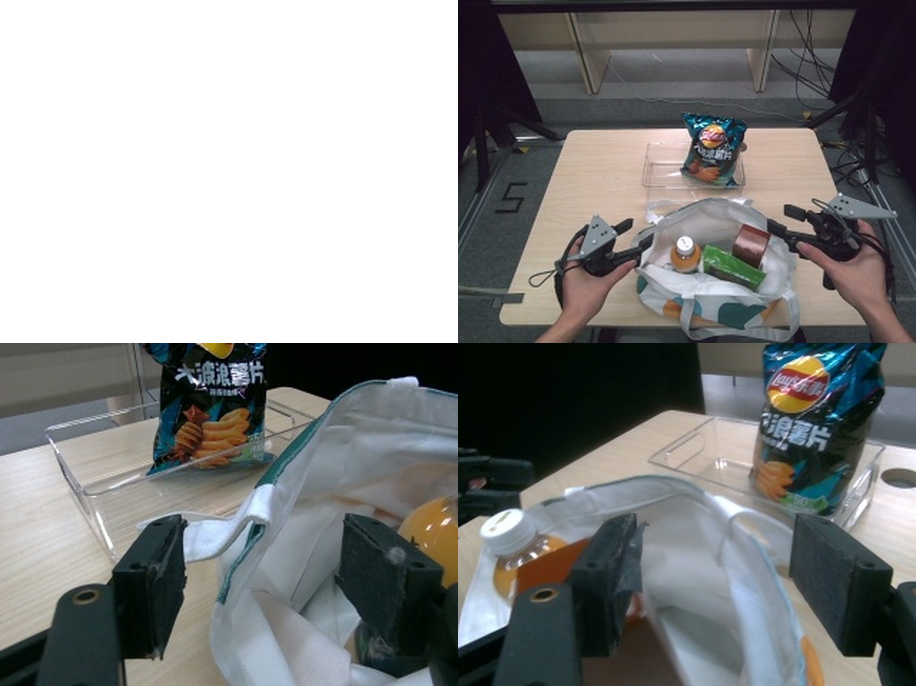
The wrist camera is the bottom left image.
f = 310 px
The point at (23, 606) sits 0.248 m from the camera.
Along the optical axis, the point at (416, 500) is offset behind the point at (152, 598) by 0.232 m.
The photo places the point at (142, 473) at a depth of 0.404 m.
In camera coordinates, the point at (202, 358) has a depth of 0.320 m.
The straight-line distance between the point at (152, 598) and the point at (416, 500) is 0.311 m.
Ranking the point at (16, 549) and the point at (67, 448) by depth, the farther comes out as the point at (67, 448).
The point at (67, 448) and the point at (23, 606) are 0.274 m apart.
